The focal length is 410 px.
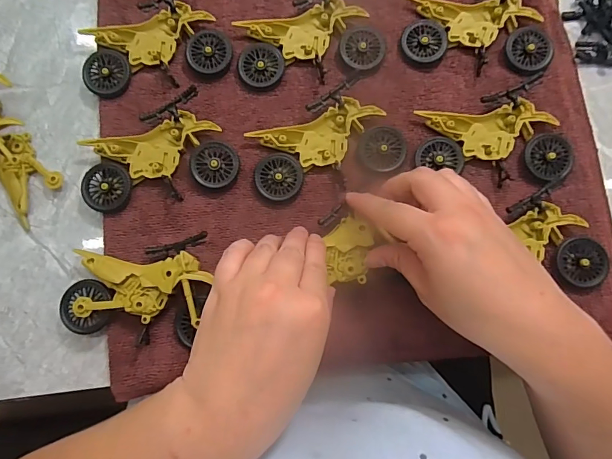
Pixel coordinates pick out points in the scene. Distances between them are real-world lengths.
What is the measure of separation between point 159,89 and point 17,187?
0.133m

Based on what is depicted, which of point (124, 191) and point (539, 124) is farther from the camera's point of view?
point (539, 124)

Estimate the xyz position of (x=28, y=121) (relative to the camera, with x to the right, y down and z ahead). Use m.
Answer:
(-0.227, -0.088, 0.322)

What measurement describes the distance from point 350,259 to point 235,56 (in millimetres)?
188

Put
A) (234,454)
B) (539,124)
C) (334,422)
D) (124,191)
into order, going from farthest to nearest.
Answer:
(539,124) > (124,191) > (334,422) > (234,454)

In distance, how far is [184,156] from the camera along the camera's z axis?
12.53 inches

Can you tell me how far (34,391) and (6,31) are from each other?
0.977ft

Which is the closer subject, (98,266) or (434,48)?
(98,266)

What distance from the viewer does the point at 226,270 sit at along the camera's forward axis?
246mm

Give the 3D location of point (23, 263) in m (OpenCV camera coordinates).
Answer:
(-0.218, 0.026, 0.307)

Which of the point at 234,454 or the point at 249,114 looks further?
the point at 249,114

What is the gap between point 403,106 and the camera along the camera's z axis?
0.338 metres

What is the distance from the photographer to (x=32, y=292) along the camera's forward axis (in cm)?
30.4

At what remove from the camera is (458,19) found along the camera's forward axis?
34.6 centimetres

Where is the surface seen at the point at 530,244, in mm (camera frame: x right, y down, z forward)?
(167, 10, 322)

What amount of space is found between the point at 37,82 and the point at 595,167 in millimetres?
461

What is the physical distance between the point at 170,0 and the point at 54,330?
0.905 ft

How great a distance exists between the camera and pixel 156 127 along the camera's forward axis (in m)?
0.312

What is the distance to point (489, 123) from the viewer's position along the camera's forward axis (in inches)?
13.14

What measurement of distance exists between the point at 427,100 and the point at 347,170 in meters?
0.092

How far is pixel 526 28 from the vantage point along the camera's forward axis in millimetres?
346

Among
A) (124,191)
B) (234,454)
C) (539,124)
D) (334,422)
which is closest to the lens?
(234,454)

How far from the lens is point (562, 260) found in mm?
321
